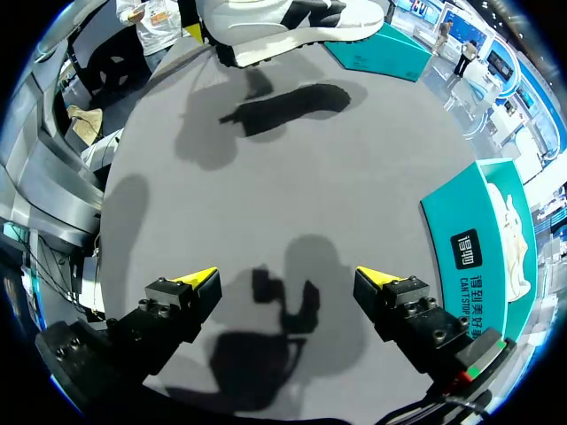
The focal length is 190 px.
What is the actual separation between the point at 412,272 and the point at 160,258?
1.263 ft

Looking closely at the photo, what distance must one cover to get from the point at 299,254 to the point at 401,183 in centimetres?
21.6

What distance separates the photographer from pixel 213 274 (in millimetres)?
96

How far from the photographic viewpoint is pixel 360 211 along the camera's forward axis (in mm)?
265

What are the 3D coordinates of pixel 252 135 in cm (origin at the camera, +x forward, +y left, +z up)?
(30.7, 6.2, 12.1)

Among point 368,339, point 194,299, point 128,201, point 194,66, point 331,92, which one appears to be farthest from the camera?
point 194,66

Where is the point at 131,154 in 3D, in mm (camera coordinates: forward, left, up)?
(288, 334, 107)

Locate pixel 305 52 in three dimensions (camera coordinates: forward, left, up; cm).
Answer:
(44.4, -5.5, 47.4)

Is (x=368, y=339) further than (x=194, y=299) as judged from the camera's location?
Yes

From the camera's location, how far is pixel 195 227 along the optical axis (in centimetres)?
24.6

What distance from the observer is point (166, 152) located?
29.1cm

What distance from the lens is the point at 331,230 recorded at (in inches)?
9.97

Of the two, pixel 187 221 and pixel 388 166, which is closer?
pixel 187 221

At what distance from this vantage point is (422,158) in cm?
31.2

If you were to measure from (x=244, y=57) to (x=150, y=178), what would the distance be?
255 mm

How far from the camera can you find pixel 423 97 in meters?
0.408

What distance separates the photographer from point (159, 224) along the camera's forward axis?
24.4cm

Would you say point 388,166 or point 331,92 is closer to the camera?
point 388,166

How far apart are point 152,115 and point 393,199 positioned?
0.545 m

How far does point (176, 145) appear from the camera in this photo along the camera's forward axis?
0.297m

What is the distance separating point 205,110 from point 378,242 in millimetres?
403

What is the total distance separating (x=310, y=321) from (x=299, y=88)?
17.22 inches

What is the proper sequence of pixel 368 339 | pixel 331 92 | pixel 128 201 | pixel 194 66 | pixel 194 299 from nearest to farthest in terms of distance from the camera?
pixel 194 299
pixel 368 339
pixel 128 201
pixel 331 92
pixel 194 66
